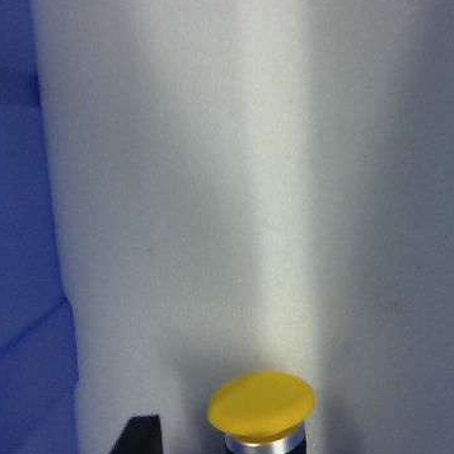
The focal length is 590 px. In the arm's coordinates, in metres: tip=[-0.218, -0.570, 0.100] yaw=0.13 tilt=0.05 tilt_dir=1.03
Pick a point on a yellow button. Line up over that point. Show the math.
Yellow button: at (262, 405)
Going straight down, the gripper lands at: (320, 349)
Offset right in the image ~ -0.023 m
Offset up in the image ~ -0.013 m
Image right, in the arm's axes = (cos(yaw), sin(yaw)) = (cos(0.13), sin(0.13)) = (0.992, 0.130)
Image up, in the arm's axes = (-sin(yaw), cos(yaw)) = (-0.130, 0.992)
Move = offset right * image right + offset up * image up = -0.023 * (0.992, 0.130) + (-0.013) * (-0.130, 0.992) = (-0.021, -0.016) m
Target = tip + move = (-0.218, -0.570) + (-0.021, -0.016) = (-0.239, -0.586) m
Distance to move = sqrt((-0.021)**2 + (-0.016)**2) = 0.026 m
Lined up before the move (within 0.02 m)? 0.026 >= 0.02, so no
